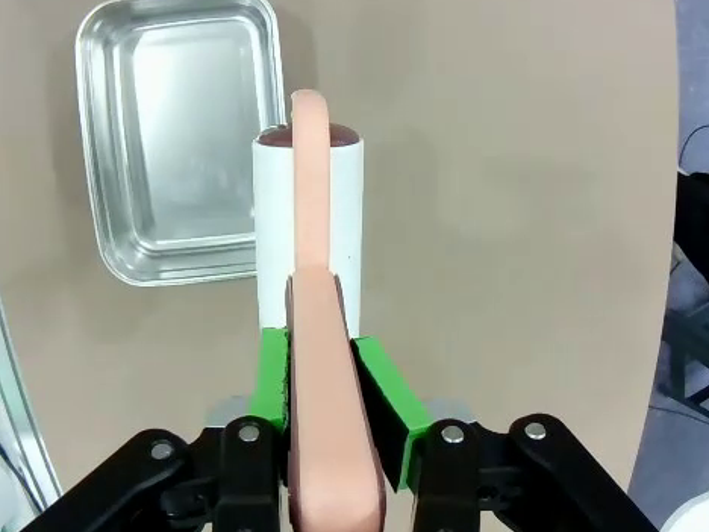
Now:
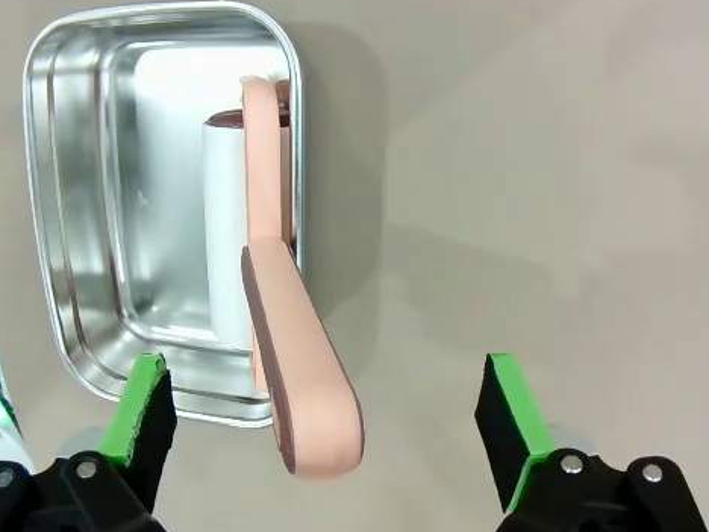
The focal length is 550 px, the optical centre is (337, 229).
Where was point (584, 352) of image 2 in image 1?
[468, 202]
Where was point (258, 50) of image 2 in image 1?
[227, 27]
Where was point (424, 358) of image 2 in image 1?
[362, 224]
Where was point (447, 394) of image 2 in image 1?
[382, 251]
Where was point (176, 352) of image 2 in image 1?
[183, 253]
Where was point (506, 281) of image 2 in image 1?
[406, 158]
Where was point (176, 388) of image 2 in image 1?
[195, 268]
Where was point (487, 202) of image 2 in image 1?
[385, 107]
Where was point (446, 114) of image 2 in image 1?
[352, 55]
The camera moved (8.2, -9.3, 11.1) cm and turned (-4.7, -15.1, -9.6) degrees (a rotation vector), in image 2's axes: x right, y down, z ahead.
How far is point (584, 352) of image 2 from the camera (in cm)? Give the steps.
Same point in image 1: (468, 202)
Lens distortion: too large to triangulate
Depth ≈ 26.6 cm
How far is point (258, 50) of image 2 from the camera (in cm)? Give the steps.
Same point in image 1: (227, 27)
Lens distortion: too large to triangulate
Depth ≈ 24.5 cm
